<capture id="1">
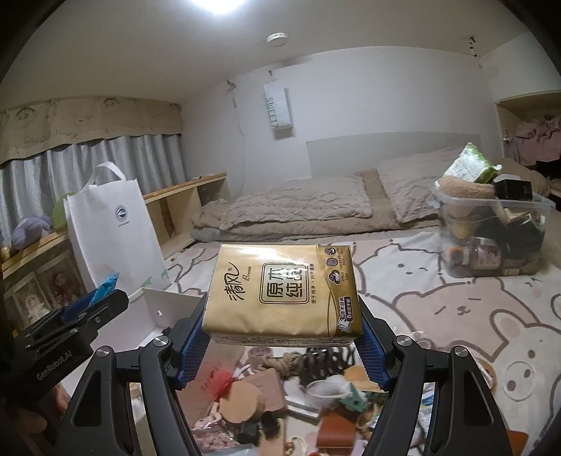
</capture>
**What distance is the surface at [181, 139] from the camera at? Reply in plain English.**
I'd estimate 134.9 cm.

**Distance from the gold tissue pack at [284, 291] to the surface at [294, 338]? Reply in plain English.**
Approximately 2.2 cm.

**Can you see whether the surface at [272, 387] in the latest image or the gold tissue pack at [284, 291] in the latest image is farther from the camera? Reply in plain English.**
It would be the surface at [272, 387] in the latest image.

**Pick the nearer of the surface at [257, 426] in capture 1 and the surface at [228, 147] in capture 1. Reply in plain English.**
Pretty sure it's the surface at [257, 426] in capture 1.

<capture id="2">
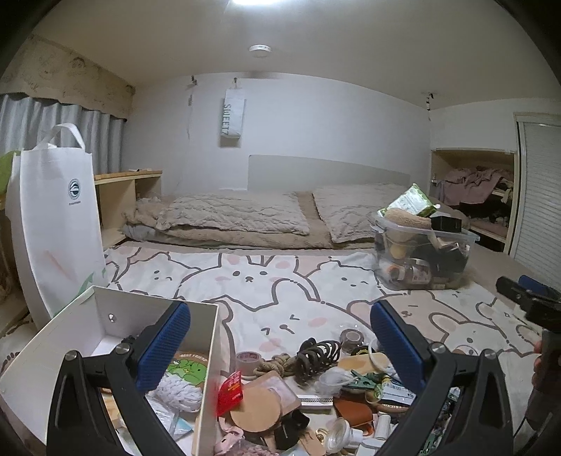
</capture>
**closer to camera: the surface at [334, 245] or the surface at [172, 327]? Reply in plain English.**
The surface at [172, 327] is the nearer one.

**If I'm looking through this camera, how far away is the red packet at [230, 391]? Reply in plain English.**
It's 23.7 cm away.

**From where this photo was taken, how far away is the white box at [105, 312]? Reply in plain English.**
Approximately 30.1 cm.

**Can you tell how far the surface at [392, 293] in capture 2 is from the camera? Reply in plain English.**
Somewhere near 56.7 cm.

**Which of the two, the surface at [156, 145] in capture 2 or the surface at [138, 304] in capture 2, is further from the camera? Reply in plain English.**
Looks like the surface at [156, 145] in capture 2.

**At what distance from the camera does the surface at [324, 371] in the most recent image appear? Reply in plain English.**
Close to 28.4 cm.

